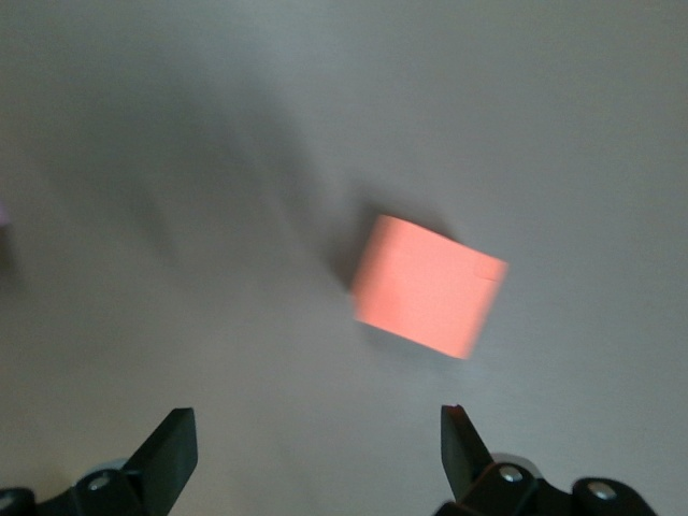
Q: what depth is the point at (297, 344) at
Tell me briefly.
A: It's roughly 28.5 centimetres from the lens.
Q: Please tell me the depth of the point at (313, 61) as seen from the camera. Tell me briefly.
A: I'd say 26.2 centimetres.
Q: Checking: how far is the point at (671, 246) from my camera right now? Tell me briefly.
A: The point at (671, 246) sits about 28.9 centimetres away.
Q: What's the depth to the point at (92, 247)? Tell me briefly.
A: It's roughly 27.0 centimetres from the lens.
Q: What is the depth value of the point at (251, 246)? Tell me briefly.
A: Depth: 27.5 centimetres.
